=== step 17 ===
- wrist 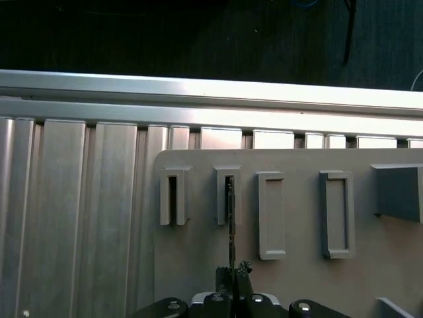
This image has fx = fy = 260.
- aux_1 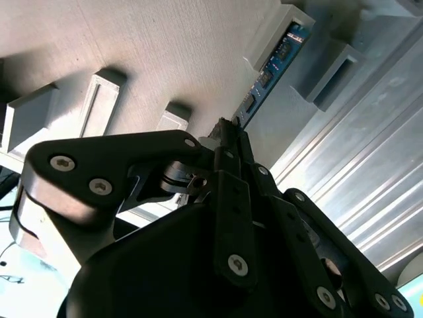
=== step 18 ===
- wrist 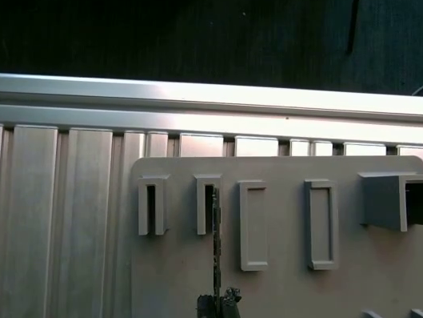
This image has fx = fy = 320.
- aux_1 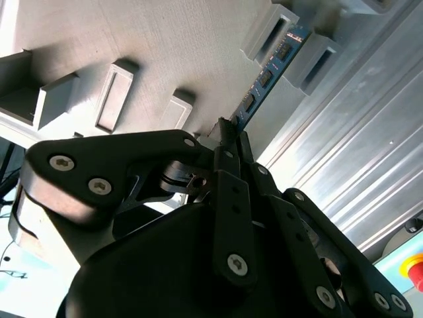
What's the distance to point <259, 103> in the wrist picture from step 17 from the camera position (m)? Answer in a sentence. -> That's 0.197 meters.
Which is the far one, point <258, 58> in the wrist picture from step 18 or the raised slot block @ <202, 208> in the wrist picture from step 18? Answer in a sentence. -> Point <258, 58> in the wrist picture from step 18 is the farther one.
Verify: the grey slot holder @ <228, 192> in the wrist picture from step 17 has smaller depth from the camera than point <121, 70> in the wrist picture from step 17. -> yes
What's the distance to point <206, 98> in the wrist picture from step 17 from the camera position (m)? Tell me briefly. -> 0.196 meters, roughly.
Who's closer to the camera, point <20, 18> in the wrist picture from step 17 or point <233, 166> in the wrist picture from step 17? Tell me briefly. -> Point <233, 166> in the wrist picture from step 17, it seems.
